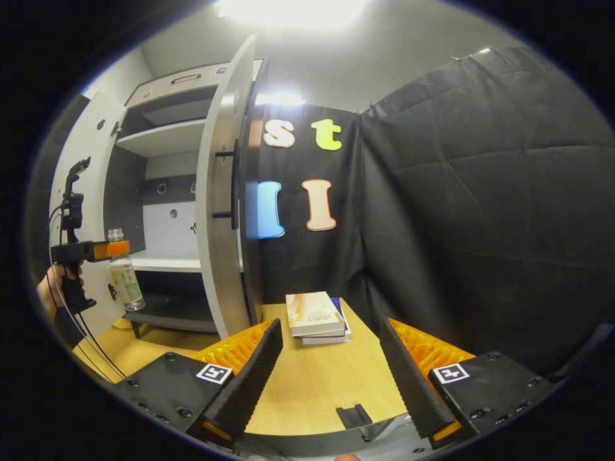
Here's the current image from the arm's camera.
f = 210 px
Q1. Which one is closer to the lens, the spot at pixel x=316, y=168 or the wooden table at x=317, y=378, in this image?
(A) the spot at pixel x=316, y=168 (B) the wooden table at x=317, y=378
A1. B

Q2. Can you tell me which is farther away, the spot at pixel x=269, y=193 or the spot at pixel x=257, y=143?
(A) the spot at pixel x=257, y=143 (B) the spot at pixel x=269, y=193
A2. B

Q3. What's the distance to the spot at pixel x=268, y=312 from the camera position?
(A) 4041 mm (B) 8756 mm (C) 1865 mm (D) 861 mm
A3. D

